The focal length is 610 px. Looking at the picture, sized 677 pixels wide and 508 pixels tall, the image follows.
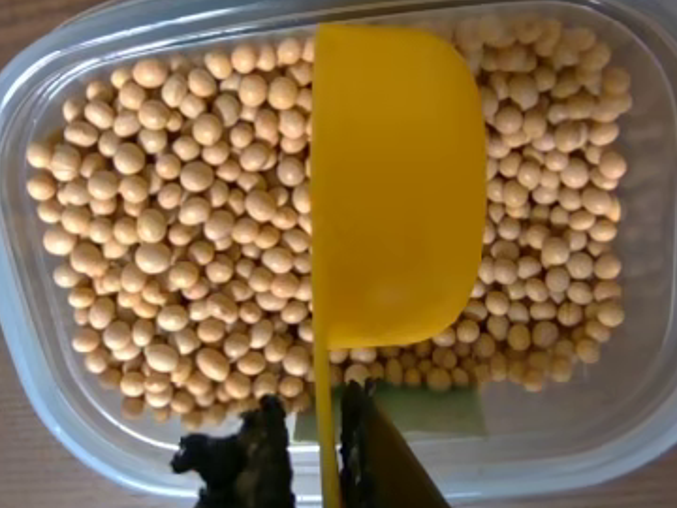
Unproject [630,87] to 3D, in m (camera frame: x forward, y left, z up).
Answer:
(0.132, -0.061, 0.035)

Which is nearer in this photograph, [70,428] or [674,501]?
[70,428]

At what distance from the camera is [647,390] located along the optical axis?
139mm

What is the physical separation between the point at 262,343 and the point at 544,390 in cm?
7.1

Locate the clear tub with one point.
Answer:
[0,145]

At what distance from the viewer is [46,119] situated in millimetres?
128

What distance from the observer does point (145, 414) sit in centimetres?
15.6

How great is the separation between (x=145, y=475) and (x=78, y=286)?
0.05 m

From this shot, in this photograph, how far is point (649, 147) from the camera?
13.4cm

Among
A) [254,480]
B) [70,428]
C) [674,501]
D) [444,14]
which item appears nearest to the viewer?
[254,480]

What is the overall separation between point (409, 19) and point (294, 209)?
2.00 inches

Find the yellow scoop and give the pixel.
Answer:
(395,183)

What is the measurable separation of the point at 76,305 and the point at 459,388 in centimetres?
10.0

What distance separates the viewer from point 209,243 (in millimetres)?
148

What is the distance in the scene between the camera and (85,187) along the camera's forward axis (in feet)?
0.45

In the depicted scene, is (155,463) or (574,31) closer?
(574,31)

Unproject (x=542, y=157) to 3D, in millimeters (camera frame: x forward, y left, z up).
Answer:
(148, -48, 23)

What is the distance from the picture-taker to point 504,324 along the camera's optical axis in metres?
0.16

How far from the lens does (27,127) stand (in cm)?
12.7
